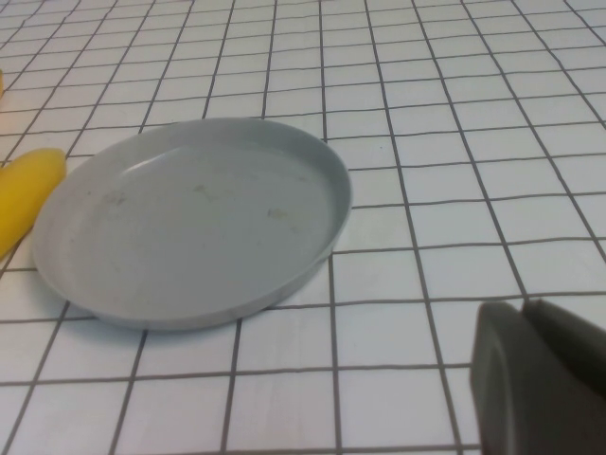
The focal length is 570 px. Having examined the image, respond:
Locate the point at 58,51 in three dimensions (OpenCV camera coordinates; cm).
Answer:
(-22.7, -17.5, 55.1)

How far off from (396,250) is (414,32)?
28.5 cm

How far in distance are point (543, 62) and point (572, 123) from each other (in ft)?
0.307

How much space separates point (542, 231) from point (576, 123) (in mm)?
119

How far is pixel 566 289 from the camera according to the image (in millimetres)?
280

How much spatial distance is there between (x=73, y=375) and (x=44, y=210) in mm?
112

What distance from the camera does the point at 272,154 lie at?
38.0 centimetres

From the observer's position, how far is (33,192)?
344 millimetres

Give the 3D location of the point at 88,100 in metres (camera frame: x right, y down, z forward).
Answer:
(-0.170, -0.110, 0.472)

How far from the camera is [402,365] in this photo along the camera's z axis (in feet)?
0.834

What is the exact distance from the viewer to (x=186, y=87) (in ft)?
1.555

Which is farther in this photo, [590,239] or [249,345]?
[590,239]

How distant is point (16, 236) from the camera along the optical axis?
0.332m

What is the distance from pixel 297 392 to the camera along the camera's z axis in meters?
0.248

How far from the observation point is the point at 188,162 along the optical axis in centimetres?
38.4

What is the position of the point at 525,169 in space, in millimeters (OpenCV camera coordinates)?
(142, -40, 355)

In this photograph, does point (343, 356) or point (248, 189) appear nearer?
point (343, 356)

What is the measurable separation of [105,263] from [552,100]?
1.066 ft

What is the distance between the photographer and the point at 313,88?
453 mm

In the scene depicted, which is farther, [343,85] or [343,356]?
[343,85]

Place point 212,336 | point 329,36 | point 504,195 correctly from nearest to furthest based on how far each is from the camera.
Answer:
point 212,336 → point 504,195 → point 329,36

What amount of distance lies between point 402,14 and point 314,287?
1.182 ft

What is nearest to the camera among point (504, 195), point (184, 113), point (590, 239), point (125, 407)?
point (125, 407)
